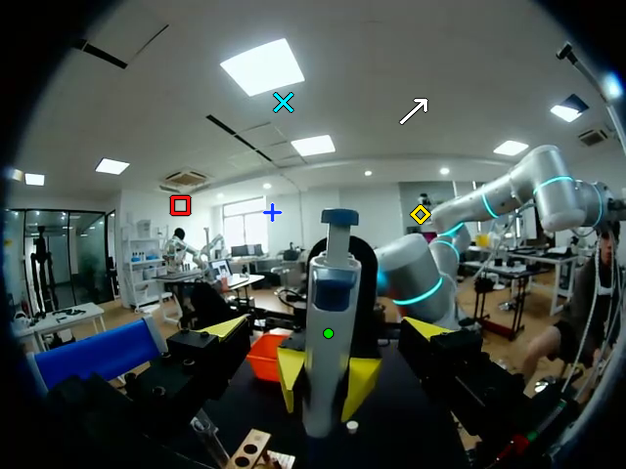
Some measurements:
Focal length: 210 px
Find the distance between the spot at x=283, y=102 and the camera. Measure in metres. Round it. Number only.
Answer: 1.8
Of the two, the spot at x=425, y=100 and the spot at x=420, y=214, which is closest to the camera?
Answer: spot at x=425, y=100
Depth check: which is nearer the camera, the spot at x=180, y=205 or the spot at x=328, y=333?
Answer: spot at x=328, y=333
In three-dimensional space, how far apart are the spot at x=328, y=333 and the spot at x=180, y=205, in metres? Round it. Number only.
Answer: 5.9
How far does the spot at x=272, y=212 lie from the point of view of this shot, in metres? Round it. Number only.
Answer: 5.4
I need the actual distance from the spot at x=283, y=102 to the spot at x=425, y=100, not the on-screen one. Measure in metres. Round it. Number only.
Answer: 1.6
